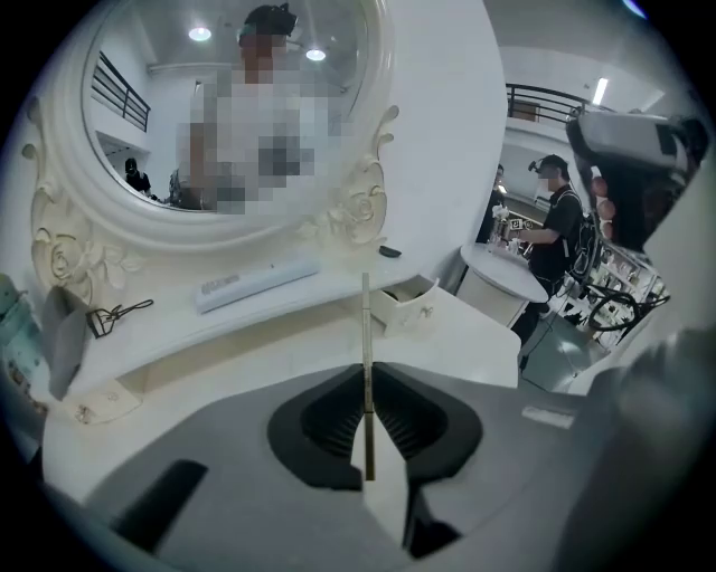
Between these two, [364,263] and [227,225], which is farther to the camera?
[364,263]

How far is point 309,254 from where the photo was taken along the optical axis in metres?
0.32

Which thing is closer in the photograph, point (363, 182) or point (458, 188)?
point (363, 182)

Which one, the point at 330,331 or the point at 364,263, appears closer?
the point at 330,331

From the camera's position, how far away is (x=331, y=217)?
1.014ft

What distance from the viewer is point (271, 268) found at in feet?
0.75

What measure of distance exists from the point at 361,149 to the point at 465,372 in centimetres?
44.4

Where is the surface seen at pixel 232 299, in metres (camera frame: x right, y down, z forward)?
(-0.165, 0.021, 0.181)

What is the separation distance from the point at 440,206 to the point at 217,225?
725 mm

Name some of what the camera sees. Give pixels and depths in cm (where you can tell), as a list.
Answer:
- long white tube (257, 280): 20.6 cm
- eyelash curler (118, 316)
- thin pale makeup pencil (367, 324)
- small vanity drawer (410, 305): 27.7 cm

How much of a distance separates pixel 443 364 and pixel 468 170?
0.90 meters

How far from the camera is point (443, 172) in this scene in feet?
1.74

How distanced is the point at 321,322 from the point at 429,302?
216 millimetres

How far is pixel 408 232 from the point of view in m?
0.57

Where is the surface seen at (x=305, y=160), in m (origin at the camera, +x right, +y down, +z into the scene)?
(-0.097, -0.207, 0.239)

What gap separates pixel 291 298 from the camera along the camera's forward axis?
21.3cm

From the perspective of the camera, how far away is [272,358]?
228 millimetres

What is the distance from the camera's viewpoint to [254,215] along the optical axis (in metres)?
0.21
